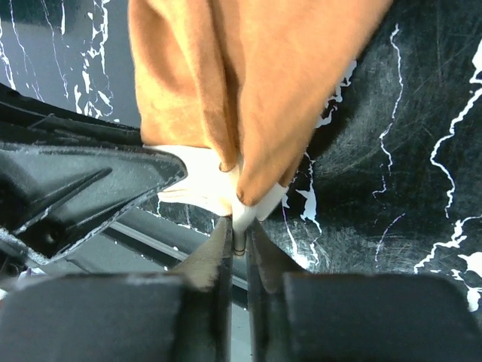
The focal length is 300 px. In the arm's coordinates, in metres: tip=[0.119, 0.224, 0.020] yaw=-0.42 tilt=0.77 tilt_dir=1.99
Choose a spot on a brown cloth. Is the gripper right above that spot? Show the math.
Brown cloth: at (236, 75)
Going straight down, the gripper lands at: (251, 215)
Error right in the picture ≈ 0.007 m (as if seen from straight overhead; perspective puts the point's pixel left of the landing spot)
Error up in the picture ≈ 0.070 m
Picture right, in the arm's axes = (cos(yaw), sin(yaw)) = (cos(-0.42), sin(-0.42)) = (0.913, -0.408)
Picture up, in the arm's axes = (-sin(yaw), cos(yaw)) = (0.408, 0.913)
Move = error right · picture right + error up · picture up = 0.007 · (0.913, -0.408) + 0.070 · (0.408, 0.913) = (0.035, 0.061) m
Target = tip + move = (0.119, 0.224) + (0.035, 0.061) = (0.154, 0.285) m
Distance to move = √(0.035² + 0.061²) = 0.070 m
Lined up (within 0.02 m)? 0.070 ≥ 0.02, so no
